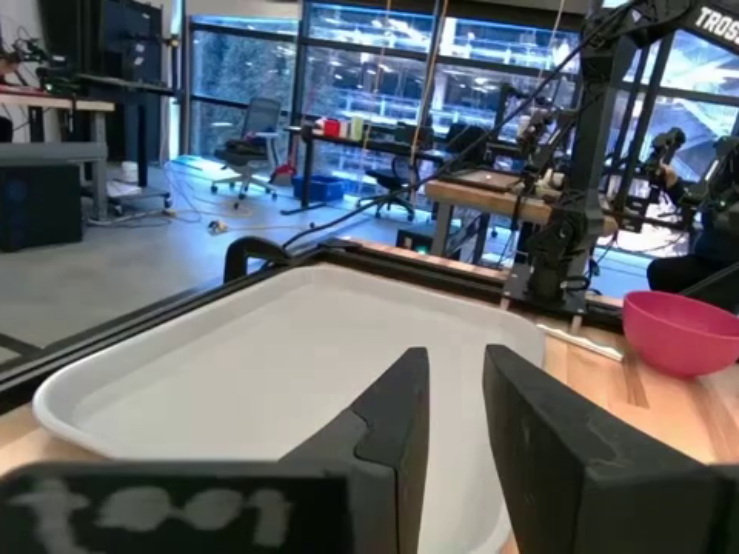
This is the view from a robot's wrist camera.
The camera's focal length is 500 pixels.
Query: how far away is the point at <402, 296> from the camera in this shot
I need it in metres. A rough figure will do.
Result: 0.71 metres, roughly.
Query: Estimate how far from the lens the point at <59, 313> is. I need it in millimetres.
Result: The camera is 2549 millimetres from the point at <59, 313>.
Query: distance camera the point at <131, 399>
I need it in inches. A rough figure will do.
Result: I'd estimate 16 inches.
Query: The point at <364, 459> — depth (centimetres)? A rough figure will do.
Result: Around 6 centimetres.
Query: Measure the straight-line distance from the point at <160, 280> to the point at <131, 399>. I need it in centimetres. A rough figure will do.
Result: 287 centimetres
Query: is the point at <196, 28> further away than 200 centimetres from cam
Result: Yes.
